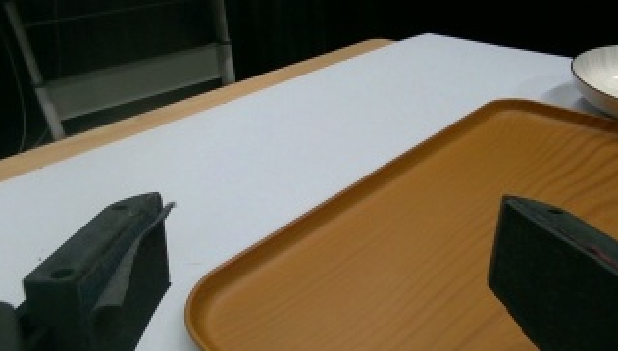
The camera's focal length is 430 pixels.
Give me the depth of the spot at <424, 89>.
50.3 centimeters
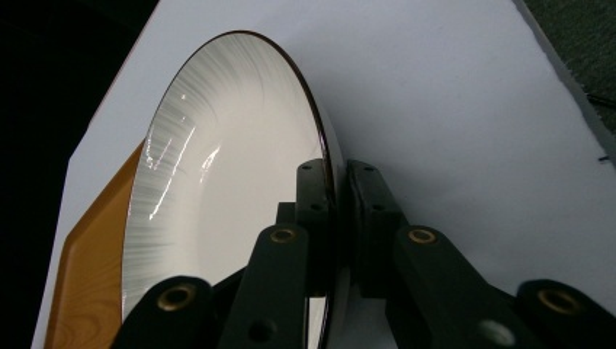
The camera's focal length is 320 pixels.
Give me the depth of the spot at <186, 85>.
18.7 centimeters
